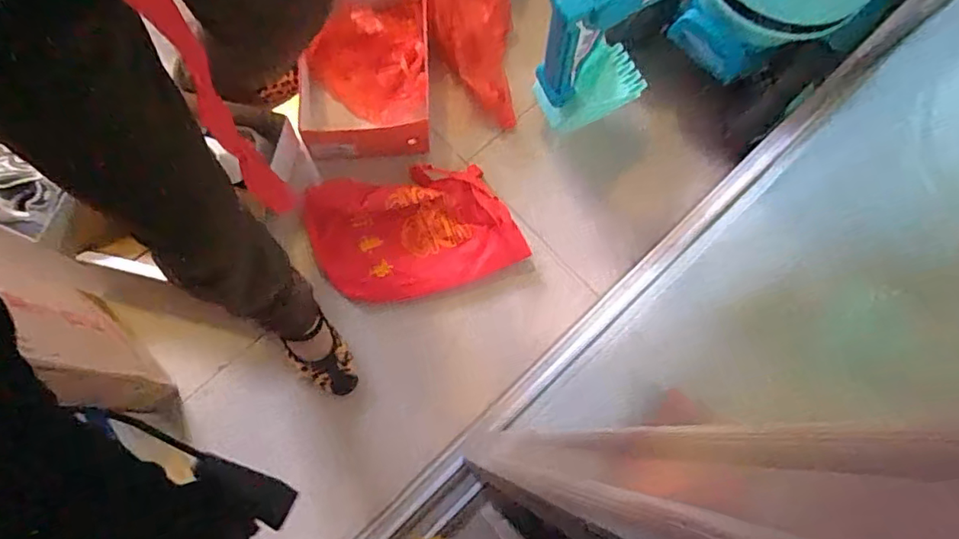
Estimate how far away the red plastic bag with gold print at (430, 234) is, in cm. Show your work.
Edges: (312, 250), (512, 217)
True size ~ 36.2 cm
Apparent size = sqrt((512 - 312)**2 + (250 - 217)**2) = 203 px
Focal length ~ 570 px
Depth = focal length * true size / apparent size = 570 * 36.2 / 203 = 101.6 cm
